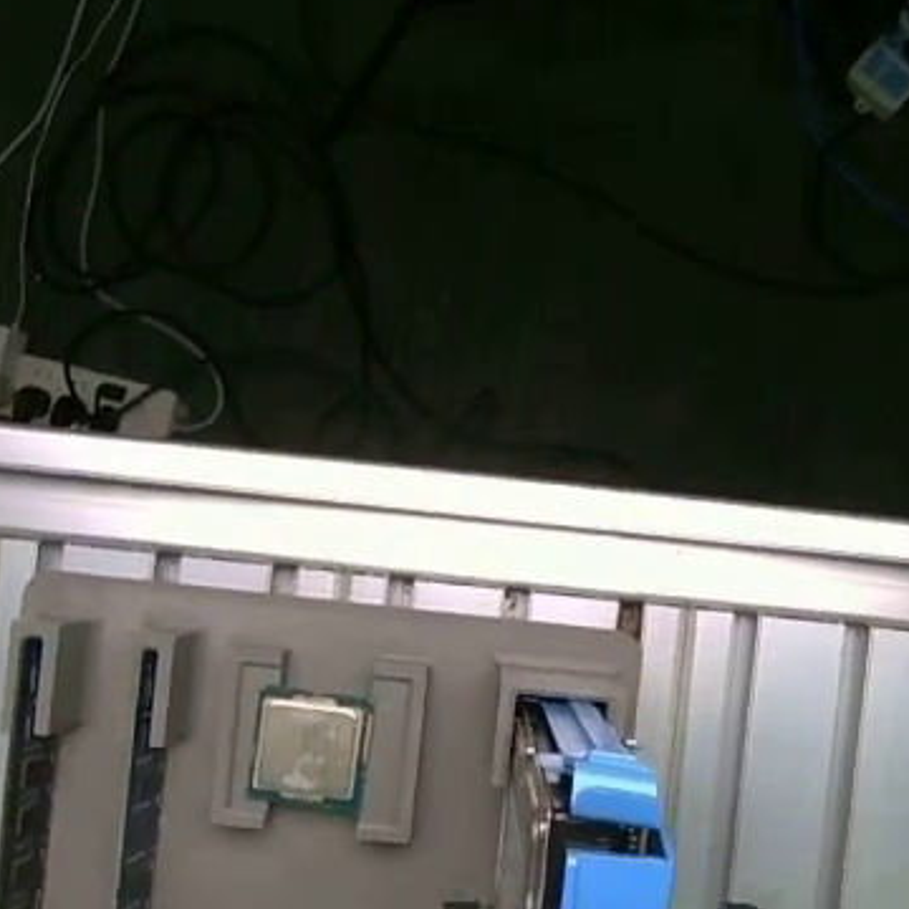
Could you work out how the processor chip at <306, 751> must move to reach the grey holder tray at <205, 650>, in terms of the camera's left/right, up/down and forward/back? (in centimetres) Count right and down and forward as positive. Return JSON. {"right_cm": -3.5, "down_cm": -3.2, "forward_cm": 0.7}
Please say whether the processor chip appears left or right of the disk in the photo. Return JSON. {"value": "left"}
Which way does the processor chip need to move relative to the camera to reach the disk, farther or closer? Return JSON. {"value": "closer"}
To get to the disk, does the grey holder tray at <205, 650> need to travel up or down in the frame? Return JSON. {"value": "down"}
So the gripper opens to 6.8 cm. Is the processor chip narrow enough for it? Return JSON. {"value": true}
